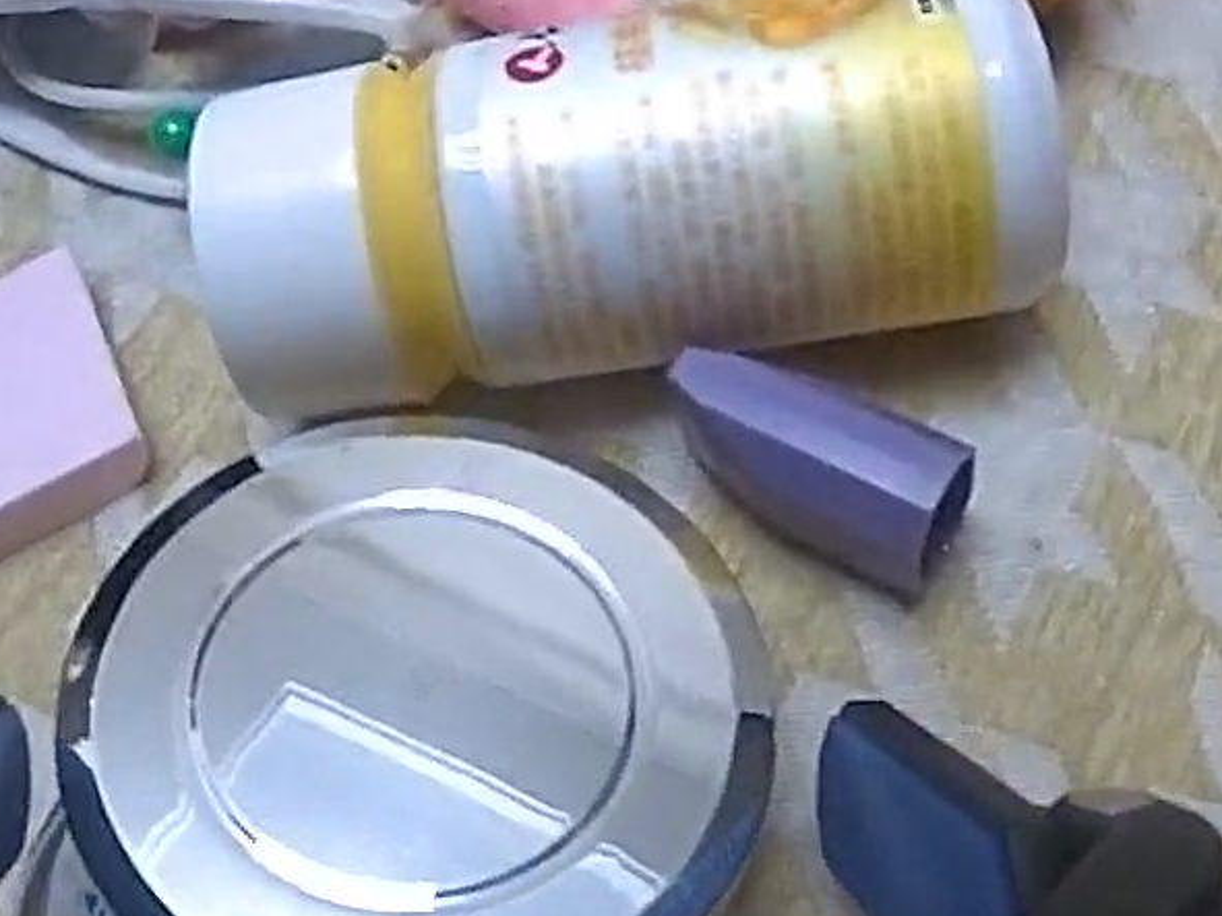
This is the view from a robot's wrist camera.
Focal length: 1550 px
Which of the purple cap at pixel 848,478 or the white bottle at pixel 745,170 leaves more empty space between itself and the bottom of the image? Answer in JSON.
Answer: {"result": "the white bottle"}
For the sentence 'the purple cap at pixel 848,478 is ___ than the white bottle at pixel 745,170', which word would give a wrong statement, smaller or bigger? Answer in JSON.
Answer: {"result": "bigger"}
Ranking the objects by how close they appear to the image's bottom edge, closest first, does the purple cap at pixel 848,478 rank above the white bottle at pixel 745,170? Answer in JSON.
Answer: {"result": "yes"}
At the same distance, could all of the white bottle at pixel 745,170 be captured in a frame sized to just contain the purple cap at pixel 848,478? Answer in JSON.
Answer: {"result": "no"}
